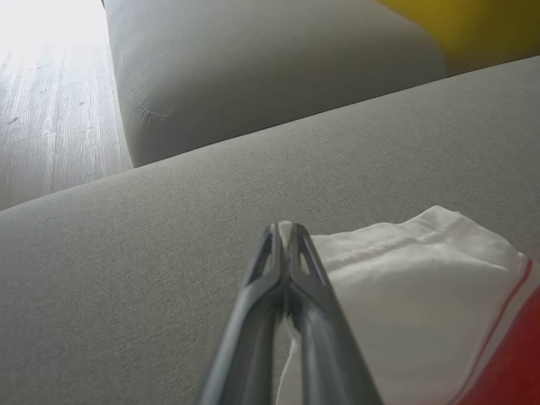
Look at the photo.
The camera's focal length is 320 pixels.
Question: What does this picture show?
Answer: A gripper is reaching toward a white and red piece of cloth lying on a grey upholstered surface.

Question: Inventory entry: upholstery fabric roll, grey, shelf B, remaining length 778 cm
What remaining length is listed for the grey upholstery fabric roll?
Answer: The listed remaining length is 778 cm.

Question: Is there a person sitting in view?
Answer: No, nobody is in view.

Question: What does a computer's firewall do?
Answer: It filters network traffic to block unwanted connections.

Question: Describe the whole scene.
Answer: A grey upholstered surface, apparently a sofa, fills most of the view, with a white and red cloth at the lower right and a gripper in front of it. Behind are another grey padded section and something yellow in the top right corner. A wood-look floor in bright light shows at the top left.

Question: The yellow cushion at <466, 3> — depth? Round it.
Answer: 51 cm

